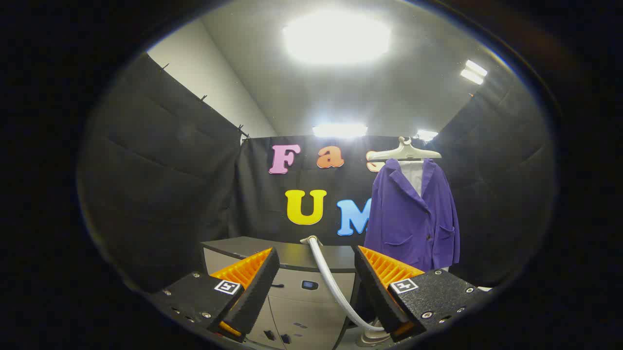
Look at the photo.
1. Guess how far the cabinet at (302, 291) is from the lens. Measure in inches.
That's 13.3 in.
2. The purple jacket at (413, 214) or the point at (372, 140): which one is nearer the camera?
Closer: the purple jacket at (413, 214)
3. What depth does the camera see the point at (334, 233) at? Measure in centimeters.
Maybe 110.1 cm.
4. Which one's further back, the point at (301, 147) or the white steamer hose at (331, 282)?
The point at (301, 147) is further away.
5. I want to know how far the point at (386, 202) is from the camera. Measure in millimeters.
That's 578 mm.
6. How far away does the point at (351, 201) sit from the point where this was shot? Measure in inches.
It's about 47.1 in away.
